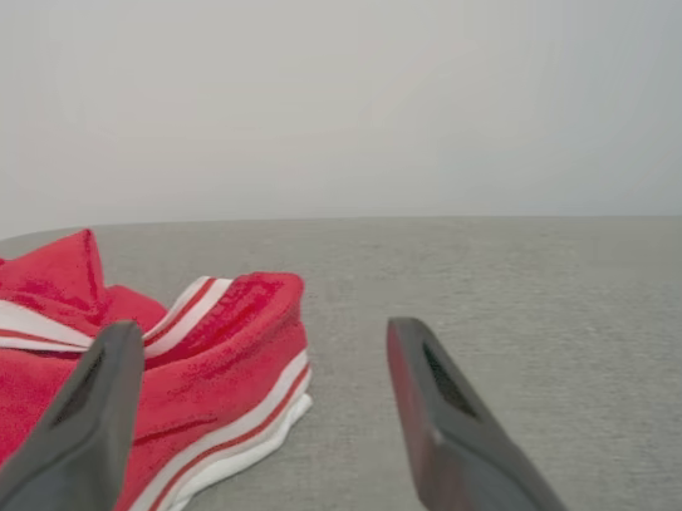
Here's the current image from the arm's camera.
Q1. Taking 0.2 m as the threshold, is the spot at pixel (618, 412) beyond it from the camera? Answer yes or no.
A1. yes

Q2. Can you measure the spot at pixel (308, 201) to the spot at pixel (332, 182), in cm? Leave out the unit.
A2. 3.3

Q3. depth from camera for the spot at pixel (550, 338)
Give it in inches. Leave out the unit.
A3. 13.0

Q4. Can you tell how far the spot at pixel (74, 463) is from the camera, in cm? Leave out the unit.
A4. 7.3

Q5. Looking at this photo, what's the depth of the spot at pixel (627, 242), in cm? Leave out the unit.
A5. 43.1

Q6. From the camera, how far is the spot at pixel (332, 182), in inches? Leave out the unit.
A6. 25.8

